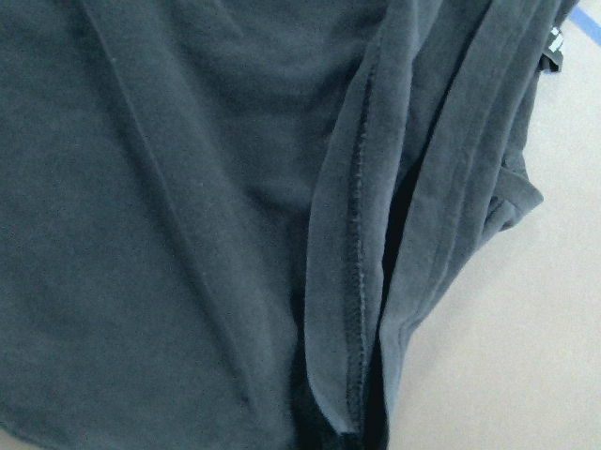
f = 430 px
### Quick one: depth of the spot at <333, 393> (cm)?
Roughly 16.2 cm.

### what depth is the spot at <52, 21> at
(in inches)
Roughly 6.4 in.

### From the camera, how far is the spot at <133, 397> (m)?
Roughly 0.152 m.

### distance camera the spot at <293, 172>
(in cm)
Roughly 18.2 cm.

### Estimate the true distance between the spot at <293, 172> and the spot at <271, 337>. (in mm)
Roughly 68 mm.

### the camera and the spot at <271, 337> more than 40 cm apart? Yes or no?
No.

